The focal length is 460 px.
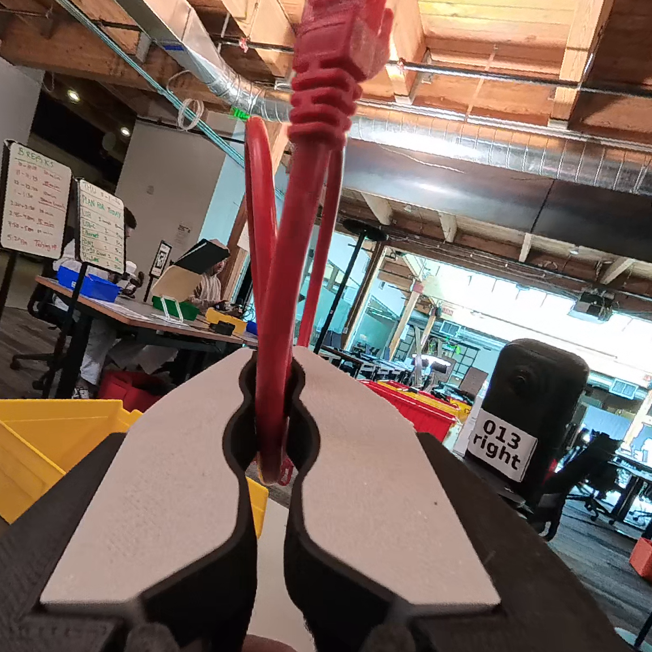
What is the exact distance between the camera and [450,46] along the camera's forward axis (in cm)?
418.7

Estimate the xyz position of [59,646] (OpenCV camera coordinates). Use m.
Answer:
(-0.034, 0.041, 0.049)

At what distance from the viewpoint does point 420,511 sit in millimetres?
75

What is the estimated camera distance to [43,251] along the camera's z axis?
153.4 centimetres

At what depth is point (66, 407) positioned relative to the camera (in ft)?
1.827

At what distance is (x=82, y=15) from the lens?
441.7 cm

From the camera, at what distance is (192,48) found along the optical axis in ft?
12.772

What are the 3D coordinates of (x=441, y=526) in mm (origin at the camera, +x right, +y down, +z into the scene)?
(18, 33, 72)

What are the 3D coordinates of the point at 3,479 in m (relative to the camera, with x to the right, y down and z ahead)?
(-0.338, 0.164, 0.423)

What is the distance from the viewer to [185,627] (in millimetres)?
60

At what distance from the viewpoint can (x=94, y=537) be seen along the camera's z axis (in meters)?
0.063

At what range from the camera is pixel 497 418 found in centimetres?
27.9
